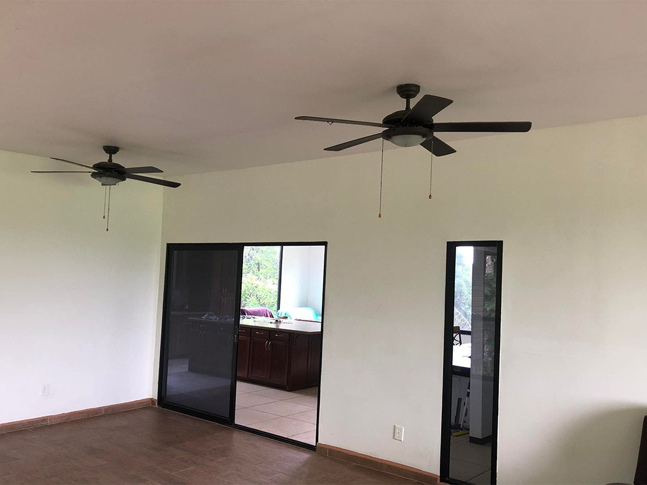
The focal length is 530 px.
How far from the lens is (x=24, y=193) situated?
551cm

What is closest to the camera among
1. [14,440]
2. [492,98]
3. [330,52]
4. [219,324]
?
[330,52]

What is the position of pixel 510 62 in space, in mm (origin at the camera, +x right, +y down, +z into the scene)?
(991, -954, 2787)

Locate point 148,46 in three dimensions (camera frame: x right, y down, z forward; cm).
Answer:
(-91, -102, 277)

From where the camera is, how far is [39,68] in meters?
3.14

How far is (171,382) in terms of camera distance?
652cm

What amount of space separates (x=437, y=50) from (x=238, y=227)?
3.72m

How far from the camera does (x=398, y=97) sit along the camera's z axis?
3392mm

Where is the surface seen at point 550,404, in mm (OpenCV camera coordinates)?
(1621, 1158, 3750)

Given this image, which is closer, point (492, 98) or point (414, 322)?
point (492, 98)

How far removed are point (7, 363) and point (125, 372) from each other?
134cm

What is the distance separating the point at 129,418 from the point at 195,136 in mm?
3390

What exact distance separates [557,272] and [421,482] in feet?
6.58

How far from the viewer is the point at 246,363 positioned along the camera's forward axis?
26.9 feet

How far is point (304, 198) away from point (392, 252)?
3.91 ft

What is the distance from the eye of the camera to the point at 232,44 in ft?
8.86

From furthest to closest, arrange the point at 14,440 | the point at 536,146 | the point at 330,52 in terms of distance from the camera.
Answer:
the point at 14,440 → the point at 536,146 → the point at 330,52

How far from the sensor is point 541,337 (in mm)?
3825

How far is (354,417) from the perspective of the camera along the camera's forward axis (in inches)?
189

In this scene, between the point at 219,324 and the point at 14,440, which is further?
the point at 219,324

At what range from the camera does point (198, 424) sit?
588 cm

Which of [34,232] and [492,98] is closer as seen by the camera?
[492,98]

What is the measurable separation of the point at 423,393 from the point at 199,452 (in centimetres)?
215
